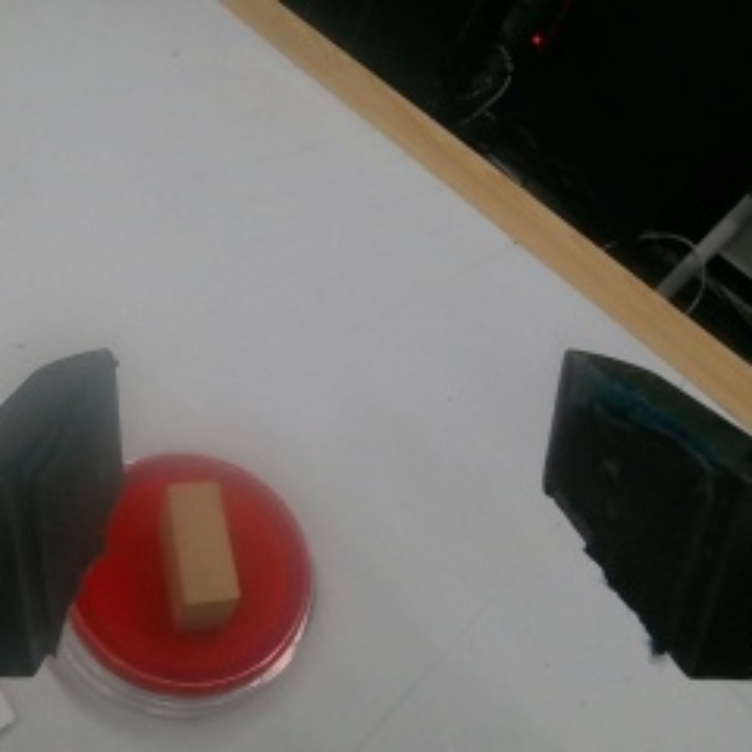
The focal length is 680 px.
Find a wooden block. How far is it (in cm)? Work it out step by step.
Pixel: (195, 556)
Edge pixels: (192, 485), (208, 628)
Size in pixels = √((208 - 192)² + (628 - 485)²) = 144 px
Actual size ≈ 3.9 cm
Depth = focal length · actual size / size in pixels = 680 · 3.9 / 144 = 18.4 cm
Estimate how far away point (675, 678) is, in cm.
24.3
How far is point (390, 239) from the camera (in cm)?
36.5
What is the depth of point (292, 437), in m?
0.262
